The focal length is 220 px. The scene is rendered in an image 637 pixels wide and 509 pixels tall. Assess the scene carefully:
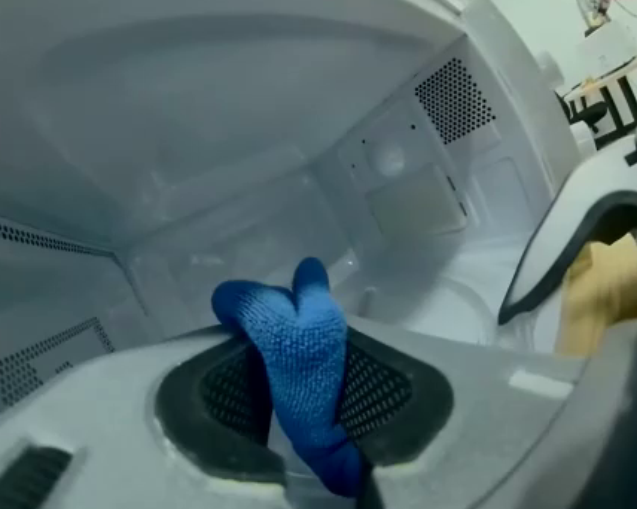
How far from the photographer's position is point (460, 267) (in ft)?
0.659

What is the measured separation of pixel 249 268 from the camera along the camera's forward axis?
292 mm

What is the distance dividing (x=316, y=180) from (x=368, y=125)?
5.22 inches

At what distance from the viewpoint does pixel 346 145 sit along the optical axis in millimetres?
248

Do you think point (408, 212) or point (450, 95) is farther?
point (408, 212)

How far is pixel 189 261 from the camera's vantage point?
25.4cm

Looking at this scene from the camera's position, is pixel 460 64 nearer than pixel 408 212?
Yes

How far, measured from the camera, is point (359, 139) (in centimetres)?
22.9

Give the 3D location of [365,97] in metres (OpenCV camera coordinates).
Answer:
(0.043, -0.133, 0.162)

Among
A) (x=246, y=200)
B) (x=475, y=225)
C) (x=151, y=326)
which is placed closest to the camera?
(x=475, y=225)

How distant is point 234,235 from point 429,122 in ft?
0.835

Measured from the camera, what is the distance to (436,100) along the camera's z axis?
146 mm

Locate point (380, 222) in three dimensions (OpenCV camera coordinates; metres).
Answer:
(0.076, -0.038, 0.272)

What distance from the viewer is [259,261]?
29.9 cm

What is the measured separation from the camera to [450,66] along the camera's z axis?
12.1 cm

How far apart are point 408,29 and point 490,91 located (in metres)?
0.084

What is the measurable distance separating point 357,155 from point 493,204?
15.1 cm

